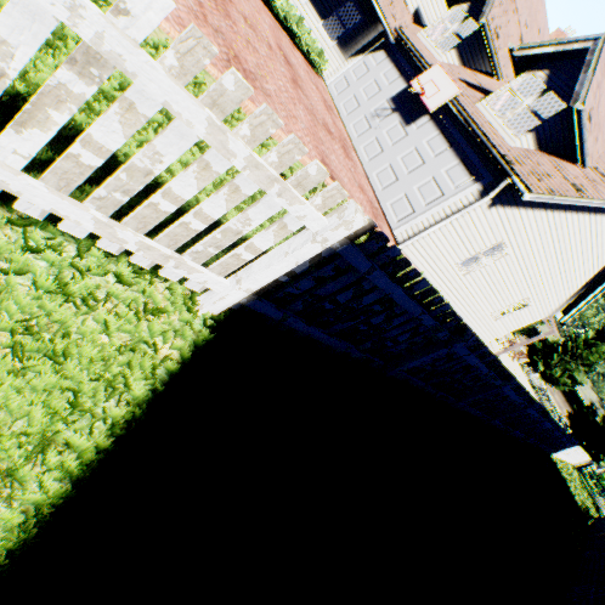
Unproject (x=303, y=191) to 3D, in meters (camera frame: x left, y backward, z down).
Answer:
(0.00, -2.10, -0.62)

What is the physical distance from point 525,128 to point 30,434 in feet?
69.7

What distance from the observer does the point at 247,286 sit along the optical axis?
2593 mm

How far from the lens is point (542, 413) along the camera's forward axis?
9722 millimetres

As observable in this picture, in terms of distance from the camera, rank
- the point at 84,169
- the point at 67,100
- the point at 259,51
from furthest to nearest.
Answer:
the point at 259,51
the point at 84,169
the point at 67,100

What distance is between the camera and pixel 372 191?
12.6 meters

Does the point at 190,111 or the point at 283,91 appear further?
the point at 283,91

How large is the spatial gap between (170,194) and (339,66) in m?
17.0

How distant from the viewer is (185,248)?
9.53 feet

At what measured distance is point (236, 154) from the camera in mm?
1769

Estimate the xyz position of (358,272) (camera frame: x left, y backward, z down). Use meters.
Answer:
(-0.42, -2.89, -0.23)

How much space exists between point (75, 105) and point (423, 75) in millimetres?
13577

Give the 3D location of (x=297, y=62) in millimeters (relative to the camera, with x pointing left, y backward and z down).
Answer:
(193, -12733, -8317)

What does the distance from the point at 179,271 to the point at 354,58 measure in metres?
16.7

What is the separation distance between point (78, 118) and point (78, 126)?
0.10 metres

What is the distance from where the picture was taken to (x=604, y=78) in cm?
998

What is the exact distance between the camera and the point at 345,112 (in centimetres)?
1464

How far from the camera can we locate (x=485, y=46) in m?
12.5

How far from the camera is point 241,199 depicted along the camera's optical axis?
206 cm

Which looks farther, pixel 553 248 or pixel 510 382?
pixel 553 248

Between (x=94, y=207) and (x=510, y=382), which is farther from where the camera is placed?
(x=510, y=382)

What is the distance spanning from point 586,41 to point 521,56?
153 centimetres

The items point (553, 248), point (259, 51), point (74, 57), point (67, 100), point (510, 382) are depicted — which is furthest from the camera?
point (553, 248)
